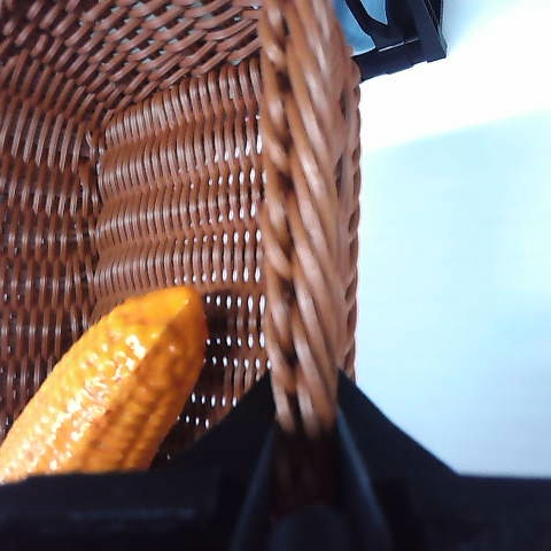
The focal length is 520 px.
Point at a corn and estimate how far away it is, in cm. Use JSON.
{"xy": [111, 390], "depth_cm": 15.8}
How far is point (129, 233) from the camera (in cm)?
22.5
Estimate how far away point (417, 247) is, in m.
0.365
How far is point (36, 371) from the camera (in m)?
0.224
